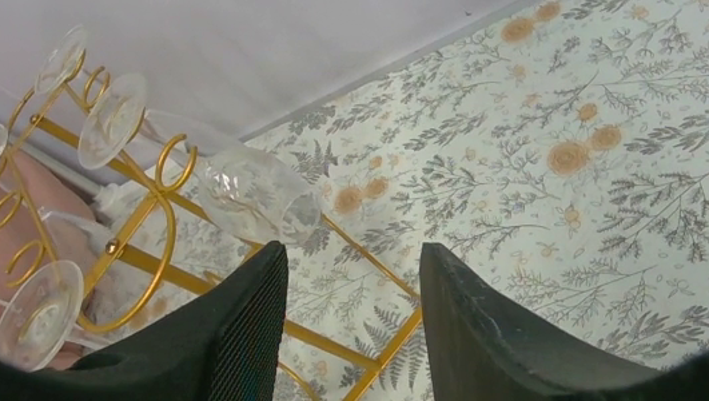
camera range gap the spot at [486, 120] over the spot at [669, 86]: 10.0 centimeters
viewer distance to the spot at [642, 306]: 47.1 centimeters
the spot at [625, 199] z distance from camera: 52.1 centimeters
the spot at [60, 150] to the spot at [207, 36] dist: 34.1 centimeters
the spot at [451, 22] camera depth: 74.9 centimeters
